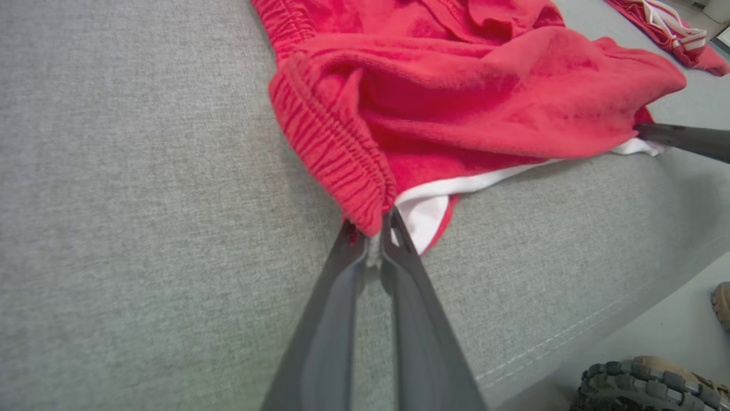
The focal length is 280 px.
1. Can you tell me whether the spot at (166, 145) or the spot at (635, 140) is closer to the camera?
1) the spot at (635, 140)
2) the spot at (166, 145)
2
2. Find the real distance, not the image one, between the spot at (635, 140) and the spot at (166, 145).
1) 620 millimetres
2) 285 millimetres
2
3. Depth of the spot at (564, 263) from the viewer?
1) 578 millimetres
2) 285 millimetres
3) 141 millimetres
3
4. How far is the spot at (82, 143) from the spot at (501, 355)?
1) 110 millimetres
2) 186 millimetres
3) 313 millimetres
4) 65 millimetres
2
5. Please determine how far apart the spot at (485, 317) and the spot at (564, 263) are.
1) 59 millimetres
2) 10 millimetres
3) 18 millimetres
4) 33 millimetres
1
6. Tell me the distance between the camera and the spot at (163, 248).
1) 137 millimetres
2) 204 millimetres
3) 93 millimetres
4) 303 millimetres
3
